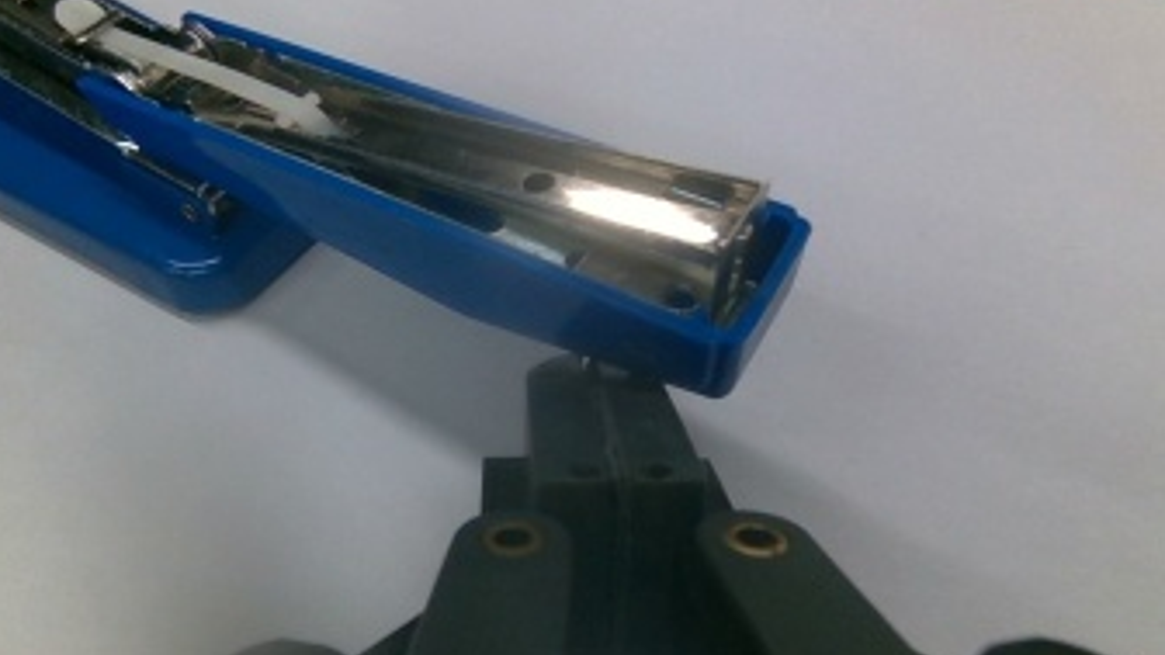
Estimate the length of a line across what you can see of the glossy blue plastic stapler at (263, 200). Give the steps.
True span ≈ 4.5 cm
Opposite edges: (229, 308), (310, 54)
Apparent span = √((310 − 229)² + (308 − 54)²) = 267 px
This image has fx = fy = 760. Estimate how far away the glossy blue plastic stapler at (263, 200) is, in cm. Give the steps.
Depth = focal length × true span ÷ apparent span = 760 × 4.5 ÷ 267 = 12.8 cm
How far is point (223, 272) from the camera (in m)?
0.129
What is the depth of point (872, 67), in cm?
18.1
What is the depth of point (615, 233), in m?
0.080
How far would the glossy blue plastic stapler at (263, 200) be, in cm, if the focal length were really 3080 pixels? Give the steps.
Depth = focal length × true span ÷ apparent span = 3080 × 4.5 ÷ 267 = 51.9 cm
